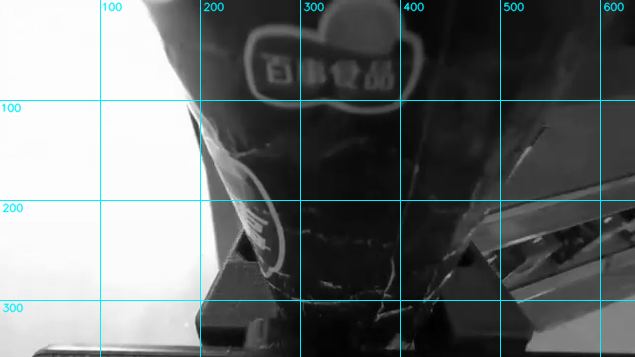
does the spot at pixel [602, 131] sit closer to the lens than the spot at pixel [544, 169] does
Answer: Nope
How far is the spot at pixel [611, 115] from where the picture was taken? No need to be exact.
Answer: 45 cm
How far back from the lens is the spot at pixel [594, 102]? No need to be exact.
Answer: 47 cm
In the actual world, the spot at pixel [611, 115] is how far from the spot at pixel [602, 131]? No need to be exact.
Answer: 5 cm
